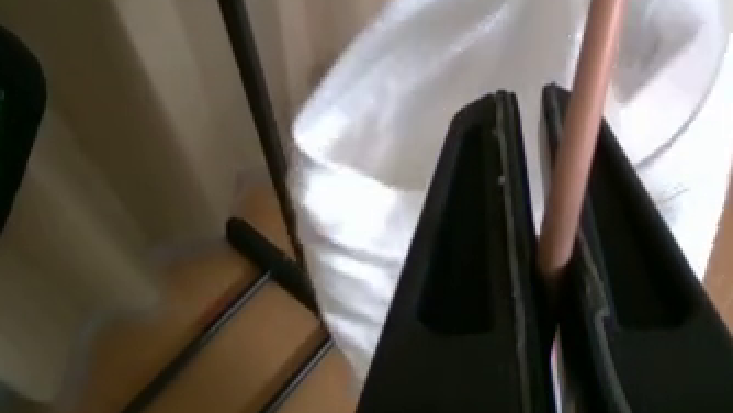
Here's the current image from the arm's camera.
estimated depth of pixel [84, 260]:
105 cm
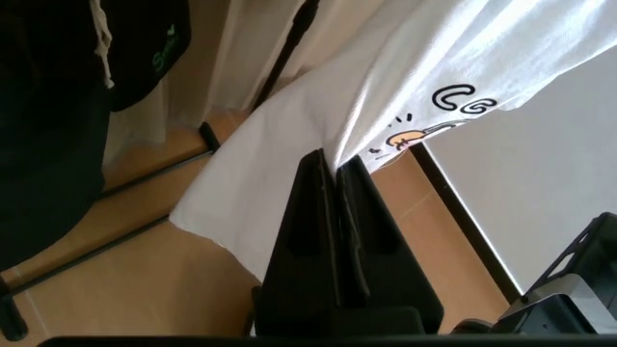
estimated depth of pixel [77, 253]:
100 cm
